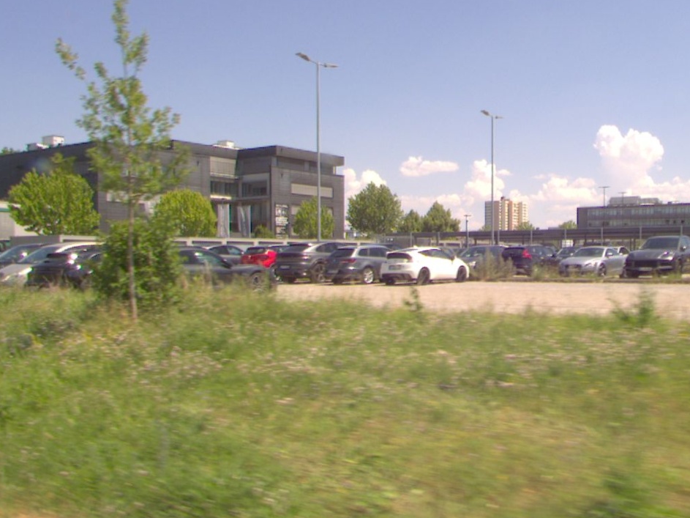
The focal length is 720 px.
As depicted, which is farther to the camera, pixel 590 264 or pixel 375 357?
pixel 590 264

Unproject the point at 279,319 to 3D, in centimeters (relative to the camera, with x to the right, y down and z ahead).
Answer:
(-91, 85, 1076)

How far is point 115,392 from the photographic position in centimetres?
807

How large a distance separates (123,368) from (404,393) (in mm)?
3801

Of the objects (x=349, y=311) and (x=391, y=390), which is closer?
(x=391, y=390)

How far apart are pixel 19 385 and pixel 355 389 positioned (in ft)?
10.6

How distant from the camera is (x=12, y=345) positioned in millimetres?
10515

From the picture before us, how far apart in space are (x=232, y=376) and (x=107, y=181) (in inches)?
159

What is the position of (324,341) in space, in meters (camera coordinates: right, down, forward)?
(-0.22, 0.95, 8.80)

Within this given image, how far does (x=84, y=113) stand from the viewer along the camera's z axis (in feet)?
34.3

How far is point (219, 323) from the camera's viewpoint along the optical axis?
1040 cm

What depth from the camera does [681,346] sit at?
7.08m

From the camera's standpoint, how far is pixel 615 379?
645cm

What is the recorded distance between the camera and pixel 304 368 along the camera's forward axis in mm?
7677

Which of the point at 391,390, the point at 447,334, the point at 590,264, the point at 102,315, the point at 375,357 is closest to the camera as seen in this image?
the point at 391,390

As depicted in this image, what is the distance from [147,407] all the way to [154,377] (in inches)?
50.8

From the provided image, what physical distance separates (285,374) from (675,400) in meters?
3.99

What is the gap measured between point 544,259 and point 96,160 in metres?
19.5

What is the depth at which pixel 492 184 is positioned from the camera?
4821cm

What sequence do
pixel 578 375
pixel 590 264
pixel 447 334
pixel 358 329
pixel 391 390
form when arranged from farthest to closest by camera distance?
1. pixel 590 264
2. pixel 358 329
3. pixel 447 334
4. pixel 391 390
5. pixel 578 375

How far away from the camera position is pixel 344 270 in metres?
27.2

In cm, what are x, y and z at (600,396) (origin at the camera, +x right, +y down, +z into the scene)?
(216, 113, 582)

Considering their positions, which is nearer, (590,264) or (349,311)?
(349,311)
